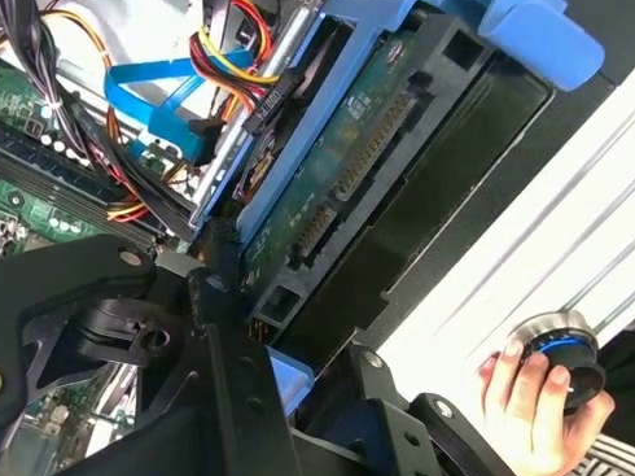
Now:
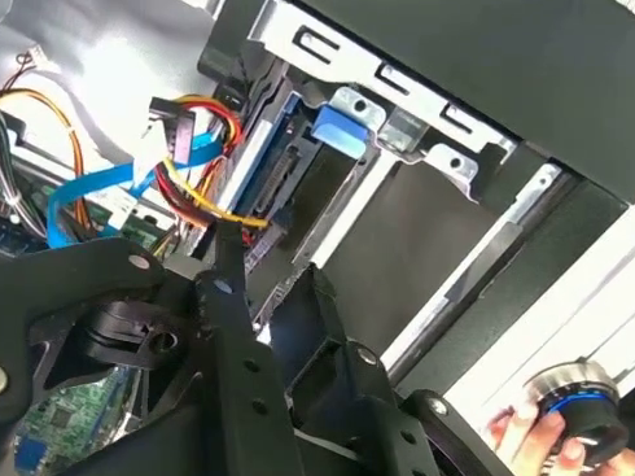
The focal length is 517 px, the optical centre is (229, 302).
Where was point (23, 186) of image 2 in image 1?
[64, 95]
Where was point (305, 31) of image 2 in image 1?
out of view
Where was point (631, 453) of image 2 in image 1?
[607, 396]
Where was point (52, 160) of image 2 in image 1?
[83, 86]
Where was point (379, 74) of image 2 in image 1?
out of view
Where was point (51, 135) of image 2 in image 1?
[83, 62]
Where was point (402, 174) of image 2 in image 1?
hidden
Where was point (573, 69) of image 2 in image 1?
out of view
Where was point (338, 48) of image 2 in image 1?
out of view
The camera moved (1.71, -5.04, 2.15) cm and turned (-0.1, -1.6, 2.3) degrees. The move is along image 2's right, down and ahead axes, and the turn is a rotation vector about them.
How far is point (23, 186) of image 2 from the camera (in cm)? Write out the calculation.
In image 1: (64, 95)
Lens distortion: small
With the camera's turn undone = (64, 95) rotated by (0.1, 1.6, -2.3) degrees = (72, 102)
Parallax in y = 102 - 186 = -84 px
Pixels from centre = 102 - 302 = -200 px
Depth = (focal length * move down - pixels from centre * move ahead) / parallax = (517 * (-5.04) - (-200) * 2.15) / (-84) = (-2605.68 - (-430)) / (-84) = -2175.68 / (-84) = 25.9 cm
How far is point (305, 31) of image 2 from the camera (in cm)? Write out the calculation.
In image 1: out of view, so can't triangulate
Estimated depth: about 13.2 cm
